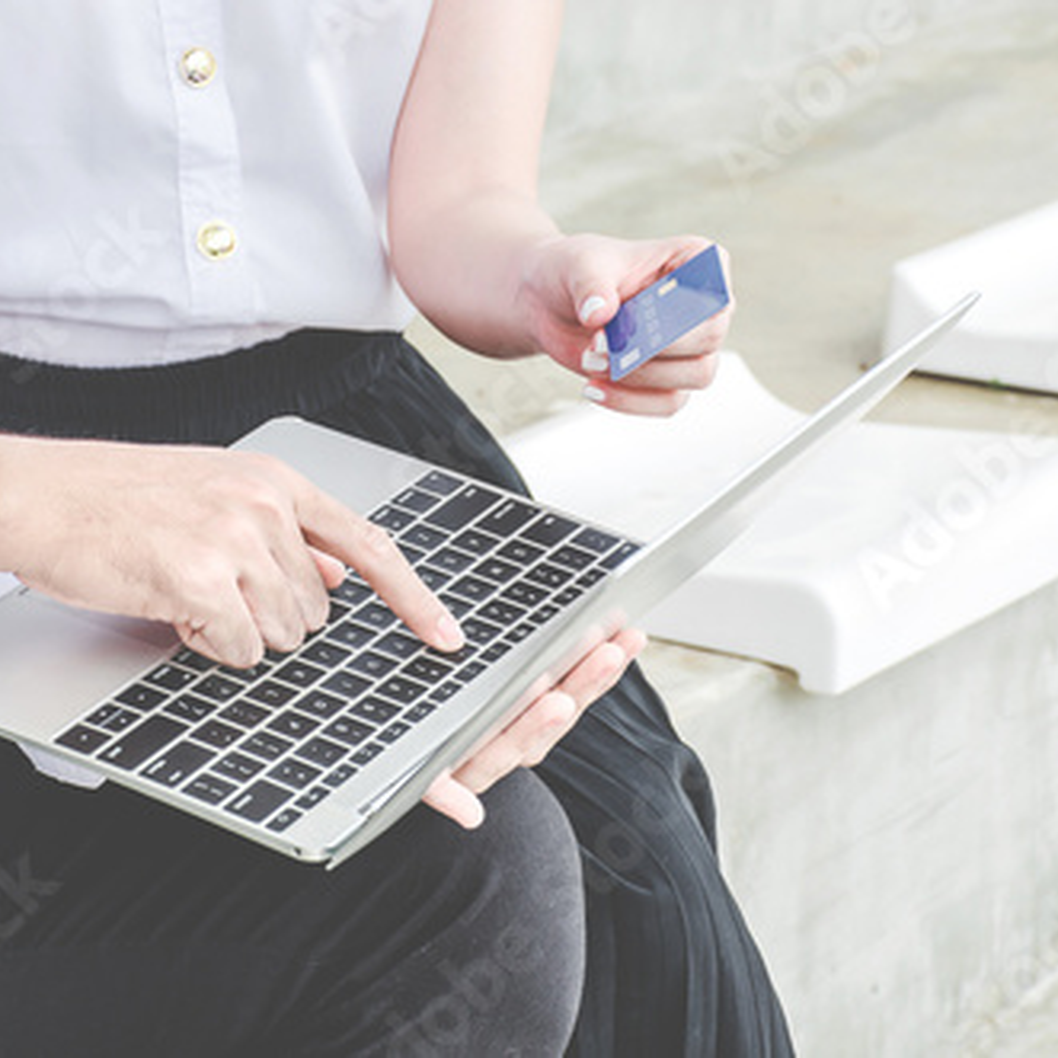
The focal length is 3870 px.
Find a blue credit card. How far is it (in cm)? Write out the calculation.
Location: (666, 311)
Endpoints: (612, 359), (720, 266)
Size in pixels = √((720 - 612)² + (359 - 266)²) = 143 px
True size ≈ 6.4 cm
Depth = focal length · true size / size in pixels = 3870 · 6.4 / 143 = 173.2 cm
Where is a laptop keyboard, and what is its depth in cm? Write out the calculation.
Location: (353, 663)
Endpoints: (142, 778), (596, 529)
Size in pixels = √((596 - 142)² + (778 - 529)²) = 518 px
True size ≈ 21.9 cm
Depth = focal length · true size / size in pixels = 3870 · 21.9 / 518 = 163.6 cm
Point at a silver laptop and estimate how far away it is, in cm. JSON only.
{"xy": [362, 660], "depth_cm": 165.8}
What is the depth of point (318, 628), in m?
1.67
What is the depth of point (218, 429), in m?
1.86
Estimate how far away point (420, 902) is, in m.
1.66
